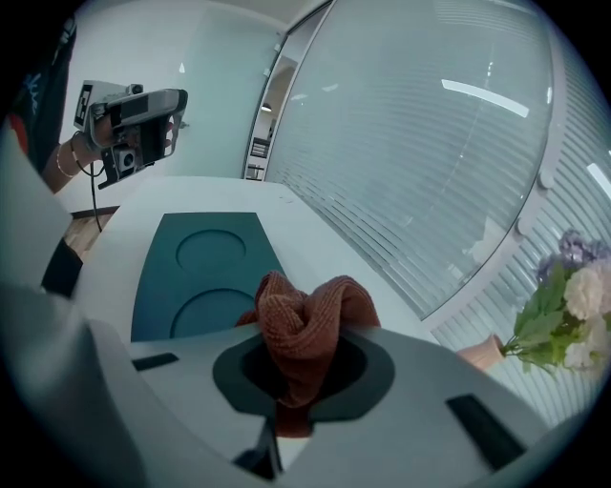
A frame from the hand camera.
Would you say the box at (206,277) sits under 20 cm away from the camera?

Yes

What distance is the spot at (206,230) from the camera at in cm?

16.7 cm

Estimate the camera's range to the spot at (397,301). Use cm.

28.2 cm

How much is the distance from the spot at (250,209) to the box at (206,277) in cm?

30.2 cm

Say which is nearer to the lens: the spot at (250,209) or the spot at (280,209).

The spot at (250,209)

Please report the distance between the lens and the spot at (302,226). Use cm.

39.9 cm

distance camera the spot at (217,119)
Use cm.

109.6 cm

